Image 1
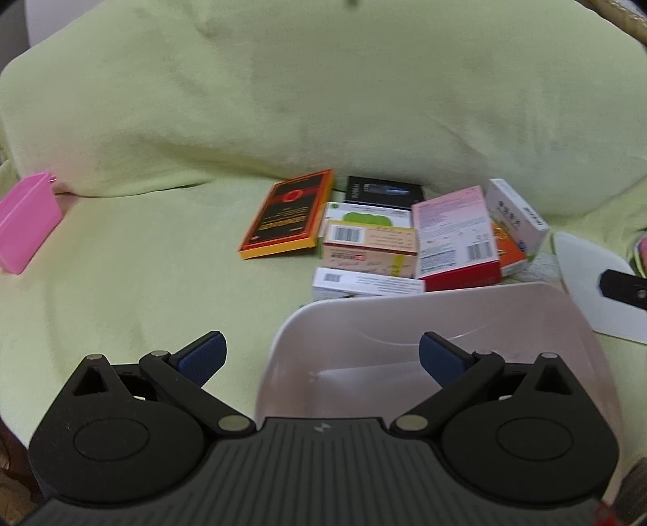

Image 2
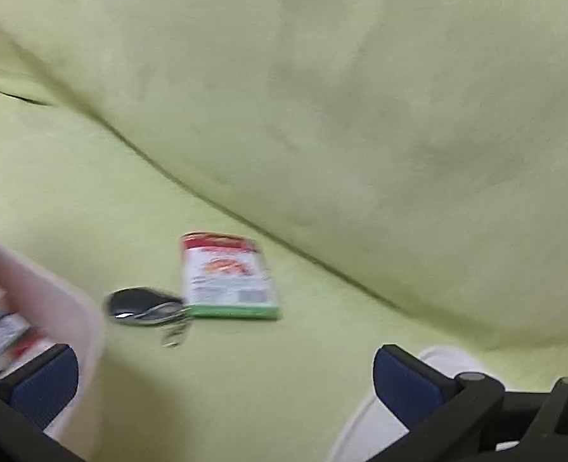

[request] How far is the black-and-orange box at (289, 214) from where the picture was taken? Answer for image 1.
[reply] Approx. 41.7 cm.
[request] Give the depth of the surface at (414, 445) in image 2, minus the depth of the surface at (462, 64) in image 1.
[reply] -24.0 cm.
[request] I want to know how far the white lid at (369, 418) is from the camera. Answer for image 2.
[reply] Approx. 34.8 cm.
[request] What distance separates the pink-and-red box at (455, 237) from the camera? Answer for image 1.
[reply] Approx. 33.2 cm.
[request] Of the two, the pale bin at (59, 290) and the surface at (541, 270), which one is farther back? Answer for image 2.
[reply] The surface at (541, 270).
